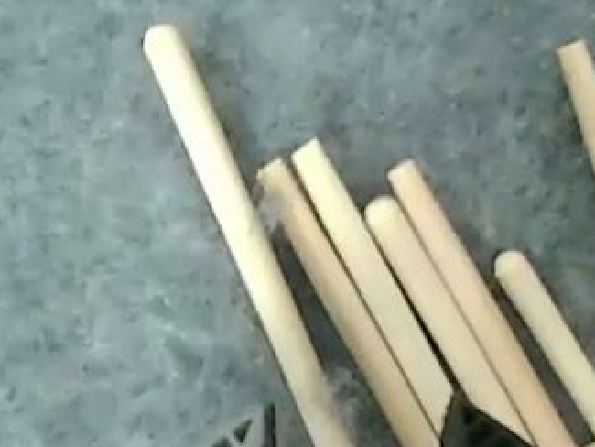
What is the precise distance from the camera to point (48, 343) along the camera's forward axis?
13.1cm

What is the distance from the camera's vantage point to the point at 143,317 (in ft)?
0.432

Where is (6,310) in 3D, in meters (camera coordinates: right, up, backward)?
(-0.045, -0.014, -0.130)

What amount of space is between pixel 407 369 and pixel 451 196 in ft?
0.095

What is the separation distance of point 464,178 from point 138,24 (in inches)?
2.20

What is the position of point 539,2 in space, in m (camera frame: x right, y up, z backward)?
(0.039, 0.035, -0.134)

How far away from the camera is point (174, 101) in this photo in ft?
0.419

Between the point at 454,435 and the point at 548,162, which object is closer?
the point at 454,435

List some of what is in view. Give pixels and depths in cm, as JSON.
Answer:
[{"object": "single chopstick", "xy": [292, 350], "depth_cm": 12.7}]

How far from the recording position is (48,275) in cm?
13.0

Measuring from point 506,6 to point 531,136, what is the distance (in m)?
0.021

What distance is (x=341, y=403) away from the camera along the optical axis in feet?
0.445

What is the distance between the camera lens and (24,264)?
0.130 metres

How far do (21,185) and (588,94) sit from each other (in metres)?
0.090

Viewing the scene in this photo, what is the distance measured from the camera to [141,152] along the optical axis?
0.130m

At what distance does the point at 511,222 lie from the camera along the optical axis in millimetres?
136
